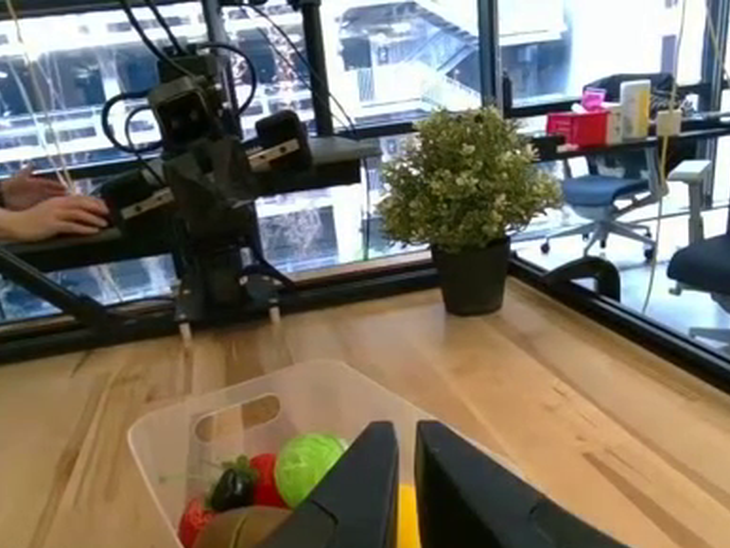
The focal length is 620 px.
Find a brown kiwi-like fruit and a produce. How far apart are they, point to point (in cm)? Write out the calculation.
Brown kiwi-like fruit: pixel (241, 528), depth ≈ 30.7 cm
Produce: pixel (309, 456), depth ≈ 33.7 cm
Difference in the image plane ≈ 4.4 cm
Depth difference = 33.7 − 30.7 = 3.0 cm
Straight-line distance = √(difference in the image plane² + depth difference²) = √(4.4² + 3.0²) = 5.3 cm
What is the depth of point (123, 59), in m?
3.204
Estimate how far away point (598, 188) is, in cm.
346.3
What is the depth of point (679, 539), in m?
0.333
